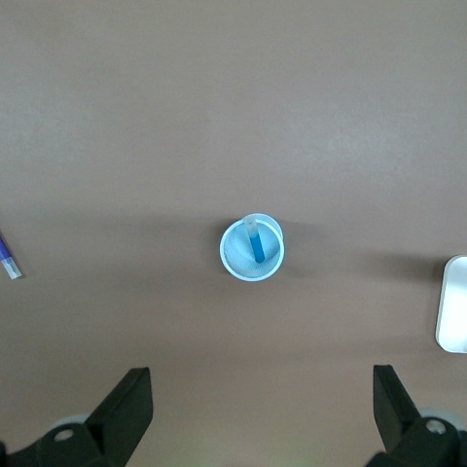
Q1. Can the camera see the cup right now? (yes/no)
A1. yes

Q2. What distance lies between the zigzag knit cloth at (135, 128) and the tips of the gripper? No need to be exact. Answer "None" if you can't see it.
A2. None

